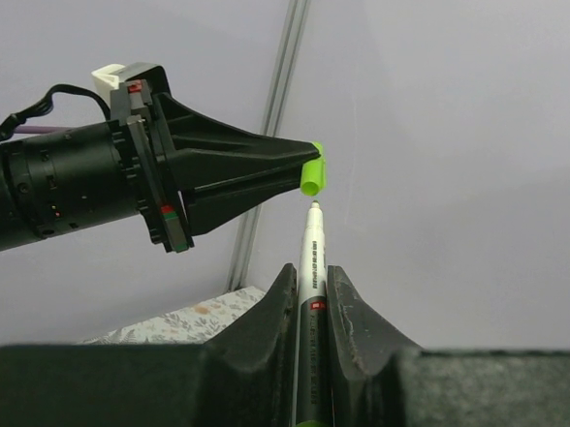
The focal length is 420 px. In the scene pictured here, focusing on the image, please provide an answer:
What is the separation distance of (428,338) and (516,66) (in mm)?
507

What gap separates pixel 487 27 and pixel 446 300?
0.48 m

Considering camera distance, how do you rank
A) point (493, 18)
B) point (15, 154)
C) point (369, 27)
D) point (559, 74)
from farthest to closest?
point (369, 27)
point (493, 18)
point (559, 74)
point (15, 154)

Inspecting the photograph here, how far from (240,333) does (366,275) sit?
0.79 meters

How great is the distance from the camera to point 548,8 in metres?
0.63

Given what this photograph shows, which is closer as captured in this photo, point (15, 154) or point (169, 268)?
point (15, 154)

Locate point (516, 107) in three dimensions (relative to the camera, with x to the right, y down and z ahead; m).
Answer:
(0.381, -0.174, 0.665)

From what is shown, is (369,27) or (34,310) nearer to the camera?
(34,310)

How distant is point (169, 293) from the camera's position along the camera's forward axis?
880 mm

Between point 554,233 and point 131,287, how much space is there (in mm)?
743

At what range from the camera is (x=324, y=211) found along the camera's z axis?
2.926 ft

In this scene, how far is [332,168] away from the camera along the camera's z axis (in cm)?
87.2

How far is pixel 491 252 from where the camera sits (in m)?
0.70

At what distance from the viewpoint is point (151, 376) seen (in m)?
0.03

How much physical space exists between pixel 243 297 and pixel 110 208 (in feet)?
2.44

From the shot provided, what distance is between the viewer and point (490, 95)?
687mm

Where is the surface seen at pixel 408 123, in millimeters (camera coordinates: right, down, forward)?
(232, -168, 773)

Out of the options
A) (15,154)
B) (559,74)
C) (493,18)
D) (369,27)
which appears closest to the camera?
(15,154)

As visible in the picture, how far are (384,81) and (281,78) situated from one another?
23.5cm

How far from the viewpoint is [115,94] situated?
0.26 metres

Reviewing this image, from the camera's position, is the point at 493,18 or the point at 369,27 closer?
the point at 493,18

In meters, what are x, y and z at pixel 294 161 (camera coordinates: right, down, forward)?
(0.006, -0.029, 0.234)

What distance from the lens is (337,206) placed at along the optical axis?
34.35 inches
